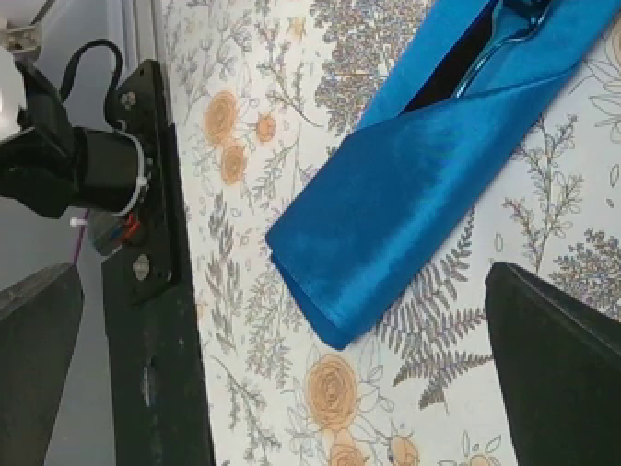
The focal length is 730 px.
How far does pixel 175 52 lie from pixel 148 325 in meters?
0.22

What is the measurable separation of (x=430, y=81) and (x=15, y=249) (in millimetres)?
578

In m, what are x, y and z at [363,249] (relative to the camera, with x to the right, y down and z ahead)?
(0.026, 0.008, 0.362)

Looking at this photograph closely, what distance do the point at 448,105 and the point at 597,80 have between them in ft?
0.21

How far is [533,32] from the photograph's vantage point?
0.31m

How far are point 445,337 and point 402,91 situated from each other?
4.93 inches

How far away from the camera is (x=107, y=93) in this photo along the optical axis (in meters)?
0.62

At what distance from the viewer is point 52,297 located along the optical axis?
0.13m

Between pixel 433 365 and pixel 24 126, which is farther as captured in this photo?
pixel 24 126

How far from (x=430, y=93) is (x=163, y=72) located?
11.62 inches

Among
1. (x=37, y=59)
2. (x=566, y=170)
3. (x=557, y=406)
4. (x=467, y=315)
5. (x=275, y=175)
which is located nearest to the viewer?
(x=557, y=406)

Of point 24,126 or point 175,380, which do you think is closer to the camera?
point 24,126

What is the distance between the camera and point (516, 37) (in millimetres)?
316

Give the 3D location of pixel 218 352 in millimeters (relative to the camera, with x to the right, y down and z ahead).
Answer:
(-60, 78, 478)

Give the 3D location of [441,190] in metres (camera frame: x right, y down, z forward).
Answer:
(0.060, -0.020, 0.336)

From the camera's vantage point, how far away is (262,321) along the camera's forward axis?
0.45 meters

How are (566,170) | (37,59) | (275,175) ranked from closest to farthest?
(566,170) < (275,175) < (37,59)

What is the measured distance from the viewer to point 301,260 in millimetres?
387

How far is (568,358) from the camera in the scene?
0.11 metres

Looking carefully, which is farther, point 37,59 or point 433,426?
point 37,59

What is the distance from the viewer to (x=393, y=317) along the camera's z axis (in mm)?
372

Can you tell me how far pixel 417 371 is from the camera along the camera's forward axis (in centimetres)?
35.7

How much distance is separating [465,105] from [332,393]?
17.1cm
